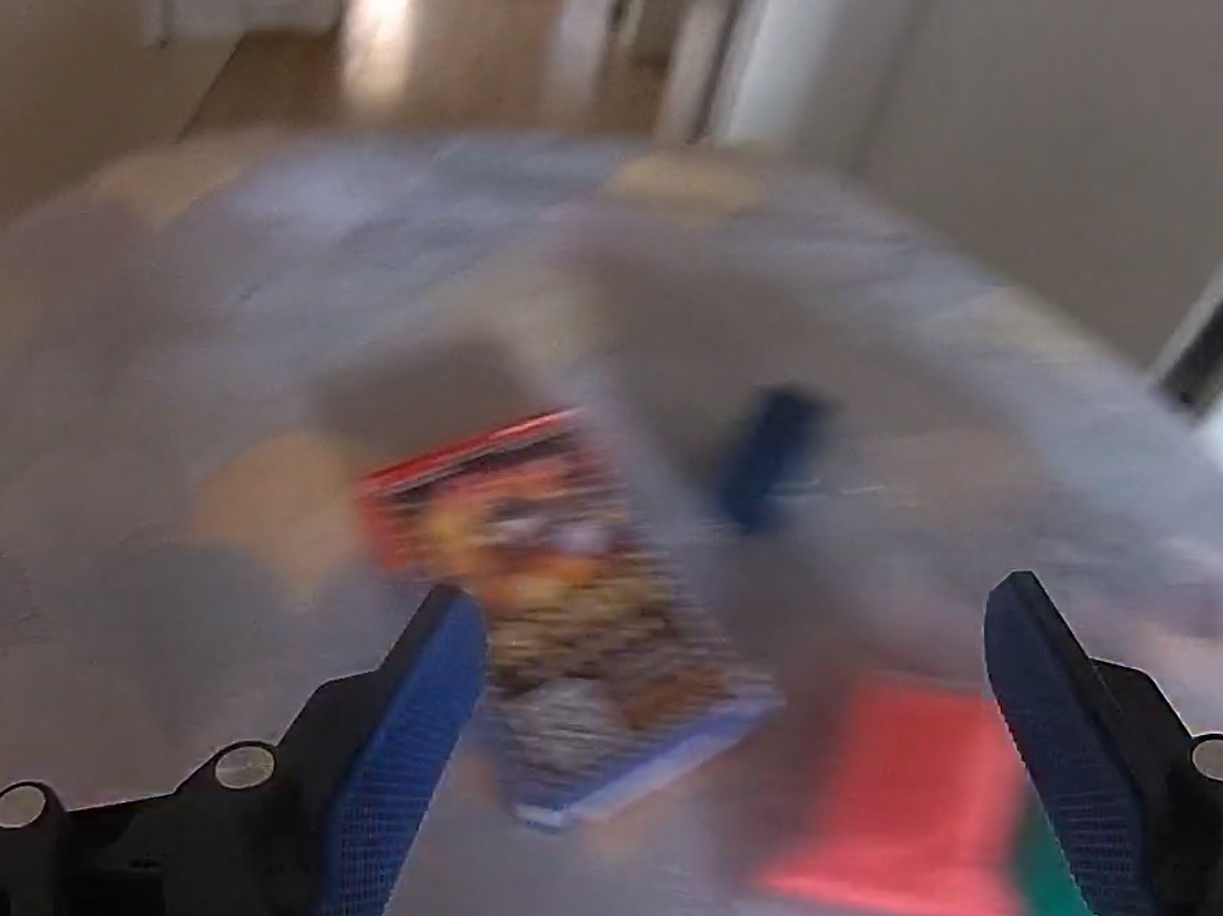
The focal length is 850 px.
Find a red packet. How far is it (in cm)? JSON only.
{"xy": [897, 825], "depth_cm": 16.4}
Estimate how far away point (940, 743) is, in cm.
17.9
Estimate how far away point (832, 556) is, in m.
0.235
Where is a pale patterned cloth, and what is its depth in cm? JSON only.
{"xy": [47, 430], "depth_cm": 18.7}
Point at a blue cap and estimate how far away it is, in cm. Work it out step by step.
Pixel: (771, 452)
Edge pixels: (728, 524), (799, 388)
Span in pixels = sqrt((799 - 728)^2 + (524 - 388)^2) = 153 px
True span ≈ 4.2 cm
Distance from the camera = focal length * true span / span in pixels = 850 * 4.2 / 153 = 23.3 cm
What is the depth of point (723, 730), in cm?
17.5
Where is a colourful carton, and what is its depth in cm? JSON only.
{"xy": [588, 609], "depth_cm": 18.7}
